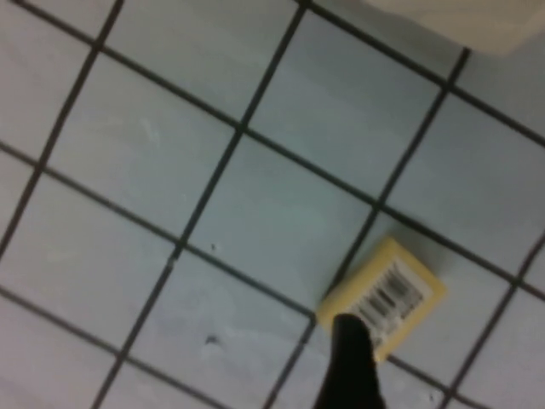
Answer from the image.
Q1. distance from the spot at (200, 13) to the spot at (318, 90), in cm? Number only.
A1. 4.7

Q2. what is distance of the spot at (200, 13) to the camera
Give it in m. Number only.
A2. 0.172

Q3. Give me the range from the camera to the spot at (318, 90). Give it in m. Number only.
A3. 0.174

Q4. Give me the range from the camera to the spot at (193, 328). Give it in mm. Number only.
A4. 185

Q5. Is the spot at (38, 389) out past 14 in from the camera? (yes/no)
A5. No

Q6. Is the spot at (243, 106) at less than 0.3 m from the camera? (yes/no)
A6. Yes

